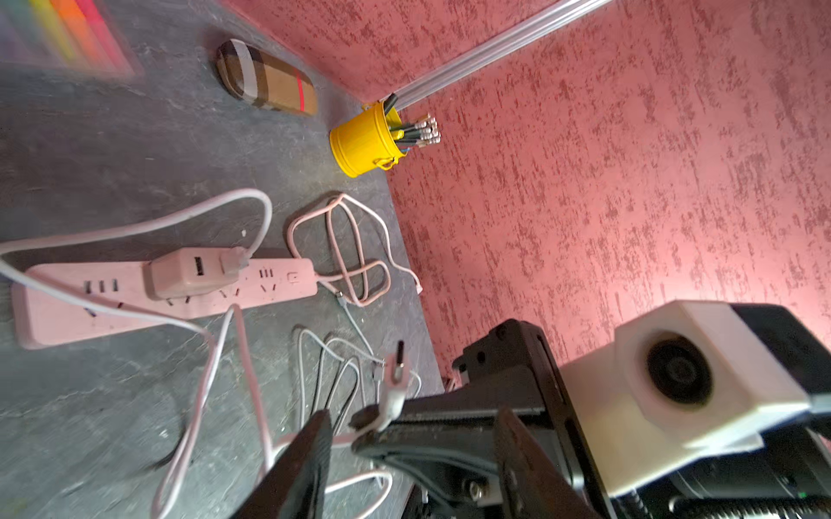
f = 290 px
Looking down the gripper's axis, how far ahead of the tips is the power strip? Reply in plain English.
About 7.6 cm.

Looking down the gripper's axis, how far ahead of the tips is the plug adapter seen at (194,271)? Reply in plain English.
About 11.0 cm.

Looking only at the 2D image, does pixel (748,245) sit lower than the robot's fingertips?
No.

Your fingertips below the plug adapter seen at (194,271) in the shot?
Yes.

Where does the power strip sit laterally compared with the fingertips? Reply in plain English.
About 19.7 cm to the left, I think.

